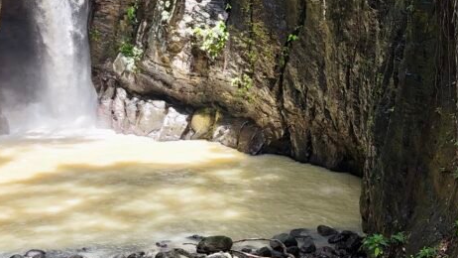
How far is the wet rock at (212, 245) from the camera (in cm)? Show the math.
Endpoints: (196, 246), (233, 242)
Actual size ≈ 40.2 cm
Size in pixels = √((233 − 196)² + (246 − 242)²) = 37 px
Focal length ≈ 580 px
Distance = focal length × actual size ÷ size in pixels = 580 × 40.2 ÷ 37 = 630.2 cm
